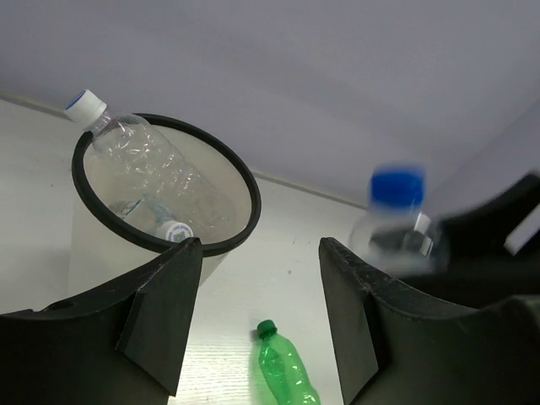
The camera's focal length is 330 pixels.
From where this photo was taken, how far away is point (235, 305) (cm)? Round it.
57 centimetres
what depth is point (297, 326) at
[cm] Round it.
60 centimetres
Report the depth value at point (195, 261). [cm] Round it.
14 centimetres
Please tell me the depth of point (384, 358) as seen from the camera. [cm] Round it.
7 centimetres
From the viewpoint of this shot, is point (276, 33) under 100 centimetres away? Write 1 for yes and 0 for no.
1
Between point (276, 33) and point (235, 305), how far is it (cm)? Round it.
52 centimetres
